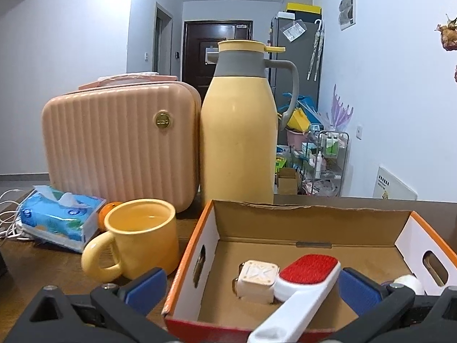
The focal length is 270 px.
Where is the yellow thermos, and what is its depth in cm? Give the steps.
Pixel: (238, 136)
Opposite edges: (200, 117), (277, 134)
Apparent size = √((277 − 200)² + (134 − 117)²) = 79 px
Actual size ≈ 13.5 cm
Depth = focal length × actual size / apparent size = 270 × 13.5 / 79 = 46.1 cm
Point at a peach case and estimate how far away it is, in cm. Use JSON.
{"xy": [121, 143], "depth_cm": 40.5}
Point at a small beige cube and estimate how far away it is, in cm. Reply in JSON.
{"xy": [256, 280], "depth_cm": 29.0}
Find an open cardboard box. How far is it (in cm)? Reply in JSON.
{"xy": [189, 259], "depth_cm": 26.7}
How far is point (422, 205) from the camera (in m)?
0.59
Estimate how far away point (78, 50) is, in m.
2.01
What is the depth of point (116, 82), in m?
0.42
